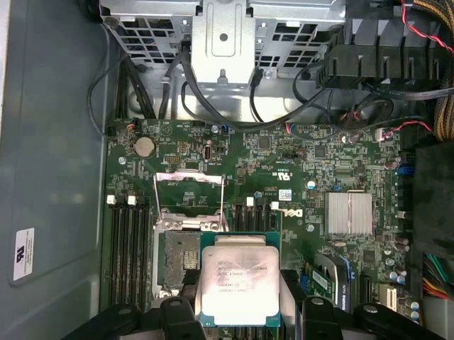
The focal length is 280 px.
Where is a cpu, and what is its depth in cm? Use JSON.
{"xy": [237, 280], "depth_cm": 15.3}
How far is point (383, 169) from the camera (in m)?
0.290
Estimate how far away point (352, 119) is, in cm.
28.7
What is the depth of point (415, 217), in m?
0.259
